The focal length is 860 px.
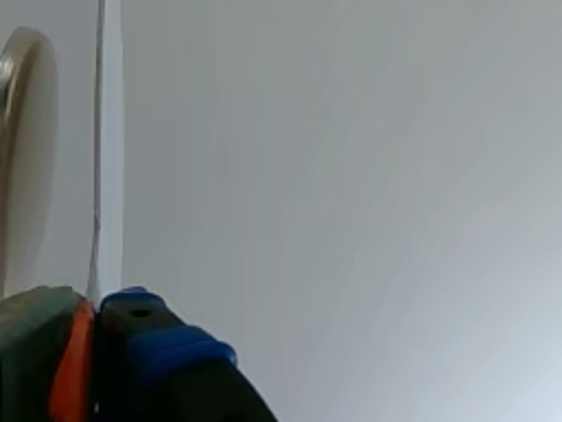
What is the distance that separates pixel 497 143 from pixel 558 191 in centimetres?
13.0

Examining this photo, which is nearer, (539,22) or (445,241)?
(539,22)

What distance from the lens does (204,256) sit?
1276mm

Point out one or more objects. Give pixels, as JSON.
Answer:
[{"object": "disc", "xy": [108, 134]}]

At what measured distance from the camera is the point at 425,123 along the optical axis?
113.9 centimetres

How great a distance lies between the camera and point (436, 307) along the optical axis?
4.486ft

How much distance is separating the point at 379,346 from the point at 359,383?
0.099 meters

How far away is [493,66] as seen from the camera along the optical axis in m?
1.088

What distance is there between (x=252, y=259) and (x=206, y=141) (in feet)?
0.730

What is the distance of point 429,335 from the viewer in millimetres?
1411

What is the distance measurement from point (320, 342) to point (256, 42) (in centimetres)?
55.5

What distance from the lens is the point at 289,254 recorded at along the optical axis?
127.9cm

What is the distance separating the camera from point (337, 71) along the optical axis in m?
1.081

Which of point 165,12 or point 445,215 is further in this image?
point 445,215

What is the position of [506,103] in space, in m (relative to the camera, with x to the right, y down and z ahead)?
(0.276, -0.130, 1.125)

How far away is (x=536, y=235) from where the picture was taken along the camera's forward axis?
1277 millimetres

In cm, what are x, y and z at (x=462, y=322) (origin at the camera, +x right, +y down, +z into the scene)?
(28.5, 17.9, 139.4)

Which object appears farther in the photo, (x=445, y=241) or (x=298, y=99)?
(x=445, y=241)
